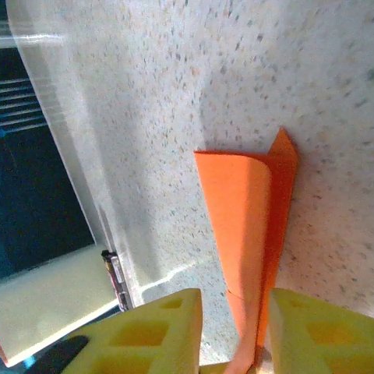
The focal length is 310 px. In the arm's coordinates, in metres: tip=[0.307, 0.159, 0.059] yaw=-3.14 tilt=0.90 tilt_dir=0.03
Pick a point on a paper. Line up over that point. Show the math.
Paper: at (248, 211)
Going straight down, the gripper lands at: (334, 239)
Gap right in the picture ≈ -0.046 m
Gap up in the picture ≈ -0.006 m, ignoring height (the point only appears above the landing spot because of the viewpoint)
Picture right, in the arm's axes = (cos(yaw), sin(yaw)) = (cos(-3.14), sin(-3.14)) = (-1.000, -0.002)
Picture up, in the arm's axes = (-sin(yaw), cos(yaw)) = (0.002, -1.000)
Move = gap right × picture right + gap up × picture up = -0.046 × (-1.000, -0.002) + (-0.006) × (0.002, -1.000) = (0.046, 0.006) m
Goal = tip + move = (0.307, 0.159) + (0.046, 0.006) = (0.353, 0.165) m
Length of the move = √(0.046² + 0.006²) = 0.046 m
Lined up already (within 0.02 m)? 0.046 ≥ 0.02, so no
